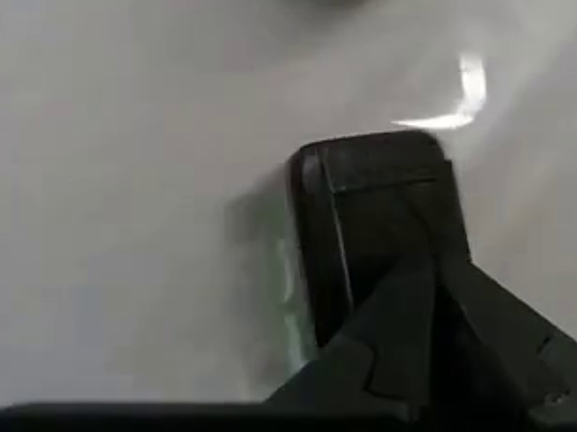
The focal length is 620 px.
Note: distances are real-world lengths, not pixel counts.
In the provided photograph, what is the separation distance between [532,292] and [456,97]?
0.068 meters

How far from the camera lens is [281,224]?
0.195 m

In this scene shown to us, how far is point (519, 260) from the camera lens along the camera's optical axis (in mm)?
193

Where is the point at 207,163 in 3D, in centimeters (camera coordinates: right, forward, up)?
(-2.4, 19.6, 1.6)

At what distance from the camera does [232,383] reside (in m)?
0.193

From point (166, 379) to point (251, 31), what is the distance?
111 mm

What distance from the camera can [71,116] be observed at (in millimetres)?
198

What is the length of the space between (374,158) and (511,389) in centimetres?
6.6

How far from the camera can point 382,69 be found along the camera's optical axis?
0.196m

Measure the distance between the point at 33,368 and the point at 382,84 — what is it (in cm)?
13.6

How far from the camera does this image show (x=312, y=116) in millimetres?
196

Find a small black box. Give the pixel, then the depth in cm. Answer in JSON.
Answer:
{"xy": [372, 216], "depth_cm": 11.6}

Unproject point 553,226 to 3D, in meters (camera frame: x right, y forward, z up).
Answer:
(0.087, 0.193, -0.004)

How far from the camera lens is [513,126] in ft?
0.636

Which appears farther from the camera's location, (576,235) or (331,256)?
(576,235)

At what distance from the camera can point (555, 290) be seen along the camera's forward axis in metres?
0.192

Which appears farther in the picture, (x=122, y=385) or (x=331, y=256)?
(x=122, y=385)
